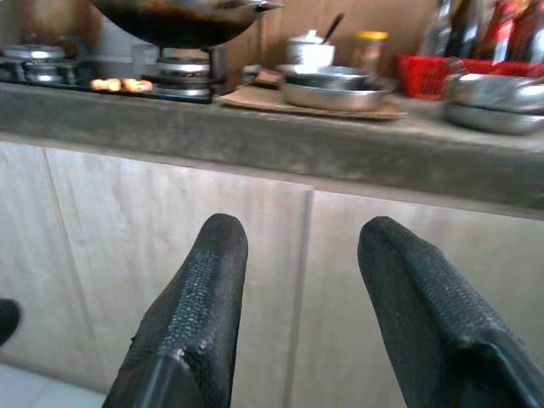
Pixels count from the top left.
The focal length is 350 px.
Input: Work out how far the spot at (350, 65) is from the camera's viewpoint. (Unit: millimetres)
Output: 883 mm.
Input: what is distance between the spot at (339, 164) and the spot at (445, 240)
(Unit: millimetres)
Output: 186 mm.
Input: Depth of the spot at (445, 240) from the viewer, in millimetres?
Output: 485 mm.
Input: Compare the depth of the spot at (93, 87) and the spot at (521, 48). Which is farther?
Output: The spot at (521, 48).
Input: The spot at (339, 164) is less than 1000 mm from camera, true? Return a boolean.
Output: True
Input: The spot at (53, 239) is it farther from camera than the spot at (94, 132)? Return a boolean.
Output: True
Input: Give an estimate of the distance between the spot at (93, 87) and the spot at (521, 48). (Unit: millimetres)
Output: 807 mm.
